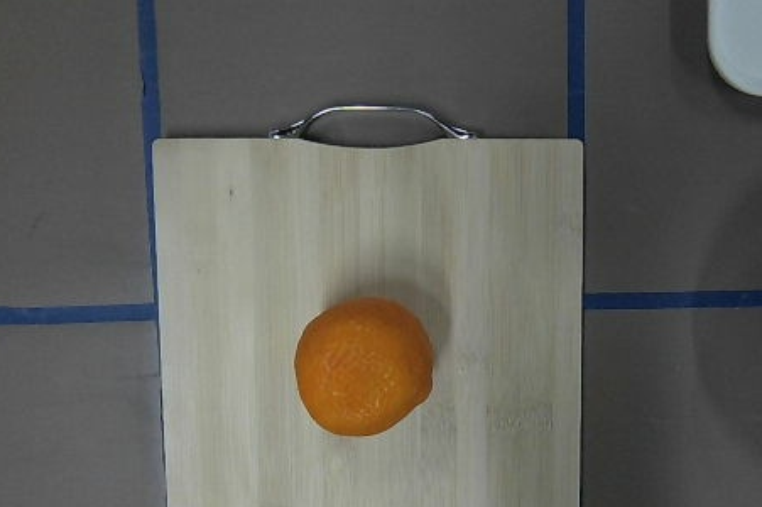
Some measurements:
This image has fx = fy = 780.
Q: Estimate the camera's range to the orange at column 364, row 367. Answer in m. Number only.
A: 0.389
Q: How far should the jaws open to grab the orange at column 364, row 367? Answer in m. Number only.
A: 0.073
